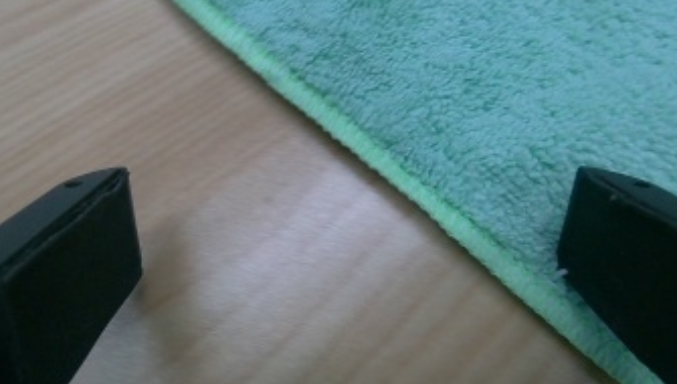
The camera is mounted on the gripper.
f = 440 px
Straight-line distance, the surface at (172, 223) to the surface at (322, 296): 39 mm.
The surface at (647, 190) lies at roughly 75 mm from the camera.
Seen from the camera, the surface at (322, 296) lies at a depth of 97 mm.
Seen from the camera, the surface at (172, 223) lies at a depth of 102 mm.
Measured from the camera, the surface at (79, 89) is 115 mm away.
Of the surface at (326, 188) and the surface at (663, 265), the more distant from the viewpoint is the surface at (326, 188).
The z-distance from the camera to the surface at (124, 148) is 109 mm.
